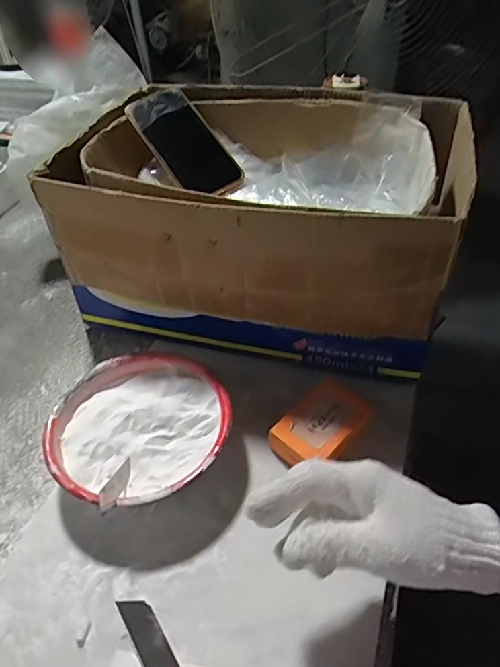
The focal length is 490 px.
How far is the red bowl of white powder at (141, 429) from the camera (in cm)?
47.5
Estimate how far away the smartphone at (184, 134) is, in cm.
60.2
